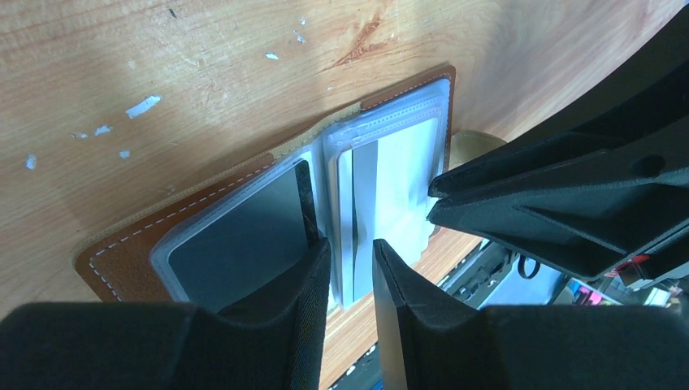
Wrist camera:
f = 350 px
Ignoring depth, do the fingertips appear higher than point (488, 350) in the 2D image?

yes

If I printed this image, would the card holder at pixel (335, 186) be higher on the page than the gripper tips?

yes

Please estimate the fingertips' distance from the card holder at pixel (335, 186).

approximately 2.7 cm

